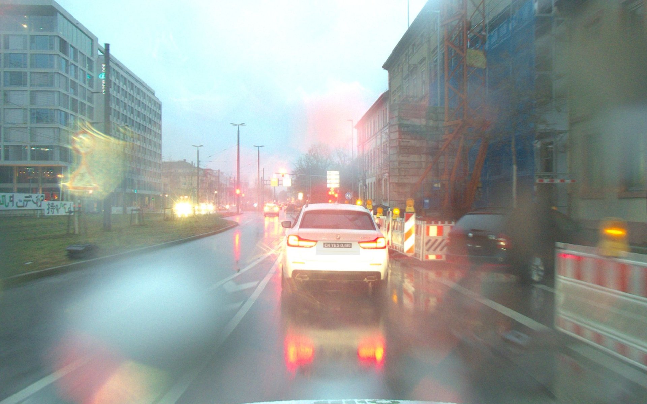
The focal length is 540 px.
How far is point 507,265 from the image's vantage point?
412 inches

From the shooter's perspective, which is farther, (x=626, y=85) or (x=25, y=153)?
(x=626, y=85)

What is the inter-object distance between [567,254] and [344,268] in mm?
3413

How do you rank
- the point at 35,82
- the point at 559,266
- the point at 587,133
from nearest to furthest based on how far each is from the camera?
1. the point at 559,266
2. the point at 35,82
3. the point at 587,133

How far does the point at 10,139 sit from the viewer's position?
39.4 ft

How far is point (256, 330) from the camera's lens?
8071 mm

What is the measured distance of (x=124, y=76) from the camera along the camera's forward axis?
41.8ft

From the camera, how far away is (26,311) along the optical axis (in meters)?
12.0

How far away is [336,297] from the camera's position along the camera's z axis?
8.26 meters

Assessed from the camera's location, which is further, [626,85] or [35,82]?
[626,85]

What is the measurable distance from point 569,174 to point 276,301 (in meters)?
15.4

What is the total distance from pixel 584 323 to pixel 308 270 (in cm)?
385

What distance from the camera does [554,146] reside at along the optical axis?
775 inches

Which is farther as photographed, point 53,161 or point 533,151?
point 533,151

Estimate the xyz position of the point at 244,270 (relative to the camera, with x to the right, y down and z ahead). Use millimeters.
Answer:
(-1261, 1021, 8156)

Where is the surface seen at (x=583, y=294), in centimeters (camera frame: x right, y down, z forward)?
(277, 99, 591)

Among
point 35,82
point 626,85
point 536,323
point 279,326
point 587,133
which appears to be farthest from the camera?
point 587,133

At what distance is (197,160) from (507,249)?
7480 millimetres

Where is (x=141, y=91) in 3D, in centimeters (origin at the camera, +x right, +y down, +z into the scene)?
(-447, -243, 1296)

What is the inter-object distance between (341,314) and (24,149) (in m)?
8.56

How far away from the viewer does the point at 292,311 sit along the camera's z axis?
8.07 m

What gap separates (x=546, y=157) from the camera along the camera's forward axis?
1920 cm

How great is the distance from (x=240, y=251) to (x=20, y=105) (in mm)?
7276
